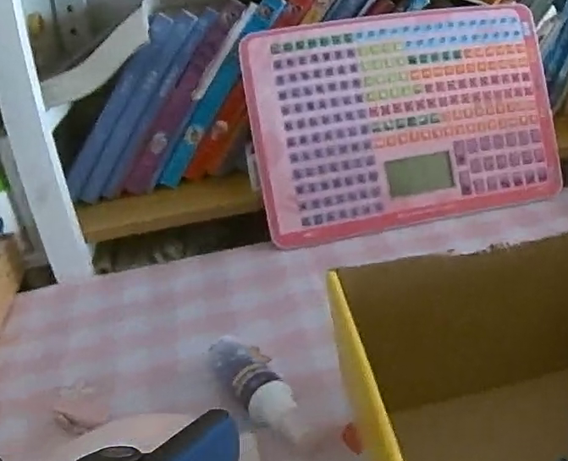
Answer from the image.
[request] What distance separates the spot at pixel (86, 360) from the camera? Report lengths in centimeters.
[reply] 51.3 cm
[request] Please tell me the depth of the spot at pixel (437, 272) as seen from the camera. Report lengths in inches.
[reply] 14.0 in
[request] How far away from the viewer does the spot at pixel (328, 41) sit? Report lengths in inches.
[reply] 24.2 in
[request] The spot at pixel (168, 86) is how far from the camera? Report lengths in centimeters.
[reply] 66.0 cm
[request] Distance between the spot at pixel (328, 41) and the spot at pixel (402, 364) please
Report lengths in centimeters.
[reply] 36.0 cm
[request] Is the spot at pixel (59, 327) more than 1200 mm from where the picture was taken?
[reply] no
